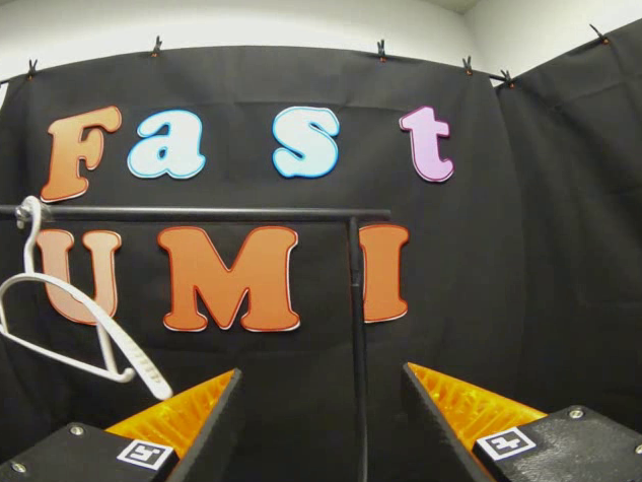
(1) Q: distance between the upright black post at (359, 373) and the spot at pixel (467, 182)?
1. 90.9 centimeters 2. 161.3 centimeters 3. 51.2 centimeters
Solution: 1.
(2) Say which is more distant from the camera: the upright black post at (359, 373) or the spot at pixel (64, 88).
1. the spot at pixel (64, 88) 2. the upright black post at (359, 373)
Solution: 1.
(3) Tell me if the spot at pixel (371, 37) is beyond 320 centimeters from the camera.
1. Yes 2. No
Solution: 2.
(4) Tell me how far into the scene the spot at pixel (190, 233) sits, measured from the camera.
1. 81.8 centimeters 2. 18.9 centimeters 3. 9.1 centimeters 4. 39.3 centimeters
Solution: 1.
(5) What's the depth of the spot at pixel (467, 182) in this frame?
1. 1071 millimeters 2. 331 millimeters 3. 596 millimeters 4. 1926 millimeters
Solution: 1.
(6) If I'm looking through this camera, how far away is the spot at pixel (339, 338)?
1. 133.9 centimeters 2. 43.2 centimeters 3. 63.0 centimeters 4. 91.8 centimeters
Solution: 4.
